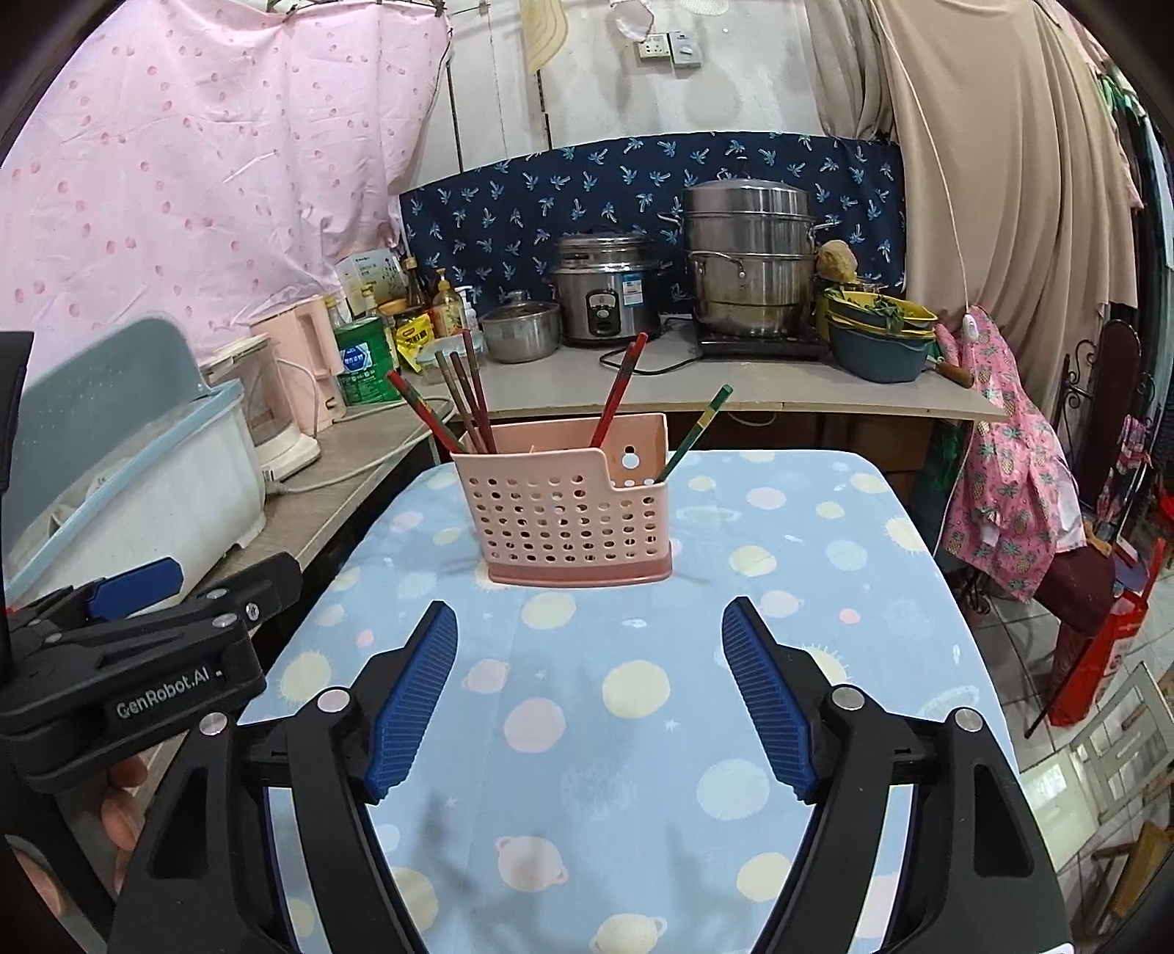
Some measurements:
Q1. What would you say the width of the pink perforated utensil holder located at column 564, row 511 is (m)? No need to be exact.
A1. 0.18m

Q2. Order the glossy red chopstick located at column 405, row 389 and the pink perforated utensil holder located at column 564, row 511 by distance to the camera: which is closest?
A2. the glossy red chopstick

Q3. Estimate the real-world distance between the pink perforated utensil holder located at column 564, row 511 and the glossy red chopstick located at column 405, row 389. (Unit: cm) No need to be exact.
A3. 17cm

